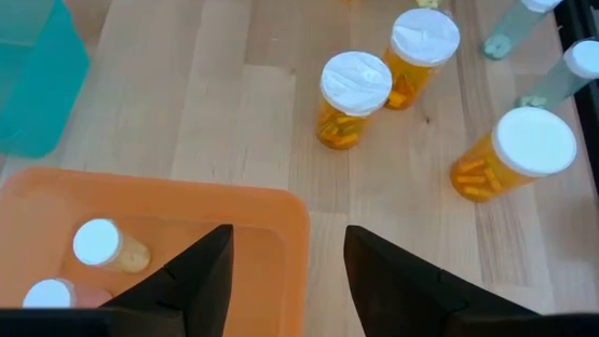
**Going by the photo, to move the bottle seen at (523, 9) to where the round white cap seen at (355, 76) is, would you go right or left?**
Left.

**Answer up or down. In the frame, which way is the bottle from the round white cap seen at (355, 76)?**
Up.

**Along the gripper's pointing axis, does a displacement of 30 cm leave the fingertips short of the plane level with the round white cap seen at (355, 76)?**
No.

